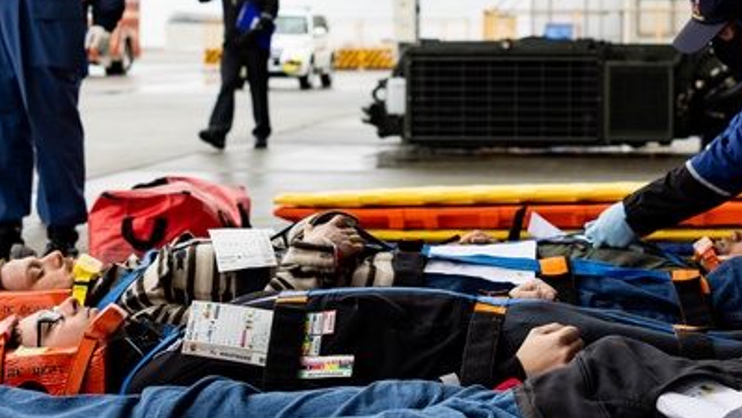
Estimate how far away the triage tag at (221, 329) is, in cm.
311.3
